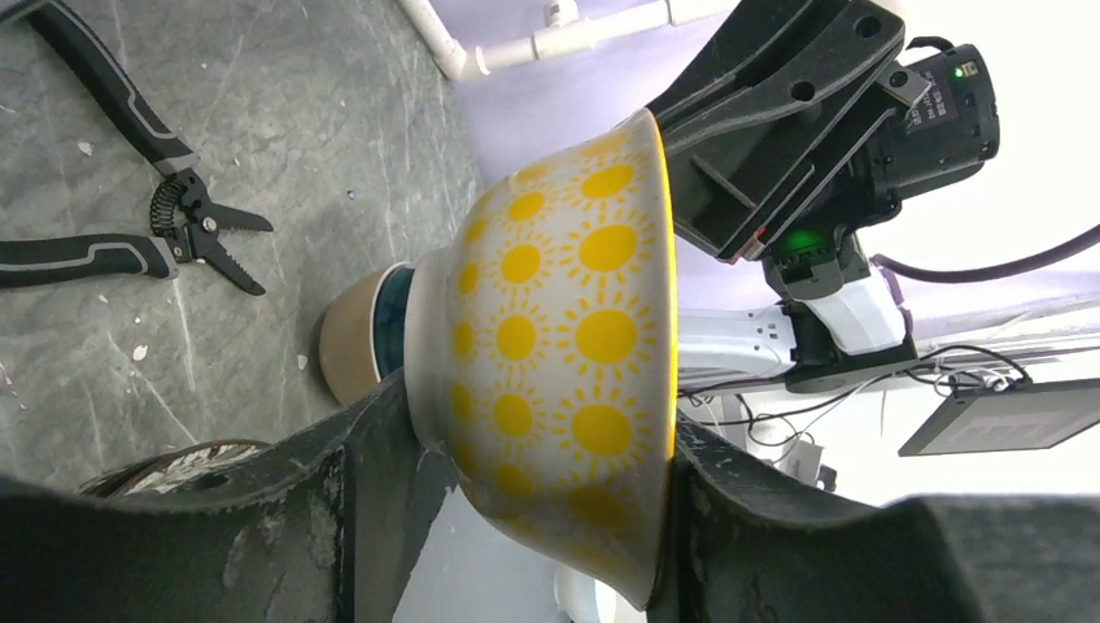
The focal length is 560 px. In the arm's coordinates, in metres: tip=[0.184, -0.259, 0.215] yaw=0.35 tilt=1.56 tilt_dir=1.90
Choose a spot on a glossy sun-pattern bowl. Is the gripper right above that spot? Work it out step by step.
Glossy sun-pattern bowl: at (540, 323)
Spot straight below the gripper: (5, 471)
Offset right in the picture: about -0.044 m (measured in the arm's xy plane; from this camera angle, the point appears right of the landing spot)
Offset up in the picture: about -0.017 m (measured in the arm's xy plane; from this camera angle, the point appears above the landing spot)
Picture right, in the arm's axes = (cos(yaw), sin(yaw)) = (cos(0.35), sin(0.35)) = (0.939, 0.343)
Picture up, in the arm's axes = (-sin(yaw), cos(yaw)) = (-0.343, 0.939)
Move = offset right * picture right + offset up * picture up = -0.044 * (0.939, 0.343) + (-0.017) * (-0.343, 0.939) = (-0.035, -0.031) m
Target = tip + move = (0.184, -0.259) + (-0.035, -0.031) = (0.149, -0.290) m
Length of the move = sqrt((-0.035)^2 + (-0.031)^2) = 0.047 m
Lined up (within 0.02 m)? 0.047 >= 0.02, so no
